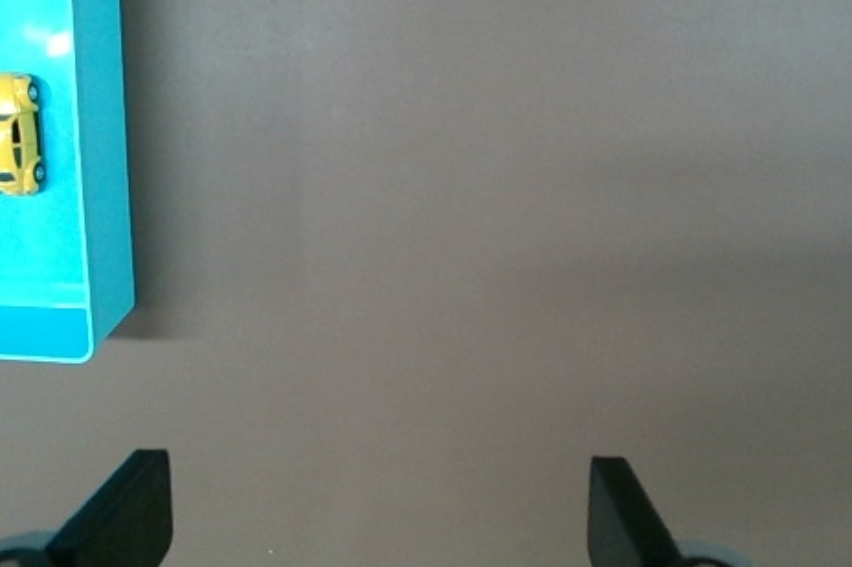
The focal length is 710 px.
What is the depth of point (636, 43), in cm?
59.7
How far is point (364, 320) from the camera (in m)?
0.65
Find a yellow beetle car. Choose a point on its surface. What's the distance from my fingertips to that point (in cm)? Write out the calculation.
Where the fingertips would meet: pixel (381, 497), depth ≈ 16.4 cm
Yellow beetle car: pixel (6, 123), depth ≈ 58.5 cm
Forward = object depth − fingertip depth = 58.5 − 16.4 = 42.1 cm
Right of the fingertips ≈ -33.7 cm
Down from the fingertips ≈ -14.9 cm
Total distance = √(forward² + right² + down²) = √(42.1² + (-33.7)² + (-14.9)²) = 55.9 cm
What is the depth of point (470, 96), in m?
0.61
